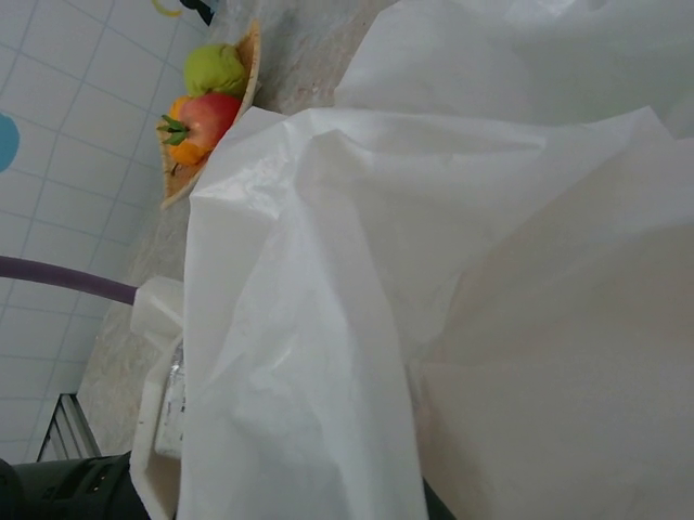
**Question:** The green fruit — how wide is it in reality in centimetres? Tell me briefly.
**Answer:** I'd estimate 6.5 cm.

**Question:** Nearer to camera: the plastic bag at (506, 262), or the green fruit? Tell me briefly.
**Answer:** The nearer one is the plastic bag.

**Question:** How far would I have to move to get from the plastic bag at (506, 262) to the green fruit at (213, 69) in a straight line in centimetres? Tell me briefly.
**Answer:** Close to 36.5 cm.

